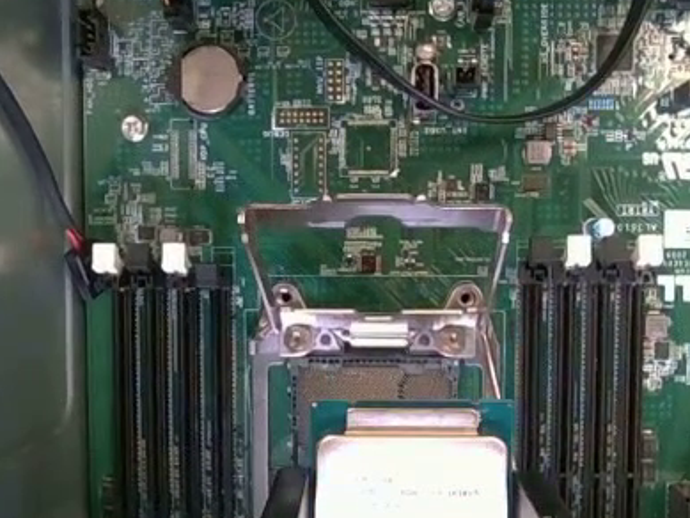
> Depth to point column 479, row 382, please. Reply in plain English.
It's roughly 21.0 cm from the lens.
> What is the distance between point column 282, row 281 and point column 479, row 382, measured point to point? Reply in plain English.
It's about 6.8 cm.
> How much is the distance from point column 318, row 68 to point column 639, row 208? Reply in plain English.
~10.7 cm
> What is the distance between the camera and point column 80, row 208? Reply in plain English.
Close to 22.0 cm.
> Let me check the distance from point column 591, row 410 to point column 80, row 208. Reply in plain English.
Just about 16.9 cm.
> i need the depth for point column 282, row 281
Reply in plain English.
The camera is 21.7 cm from point column 282, row 281.
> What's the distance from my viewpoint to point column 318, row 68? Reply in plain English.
I'd say 21.6 cm.
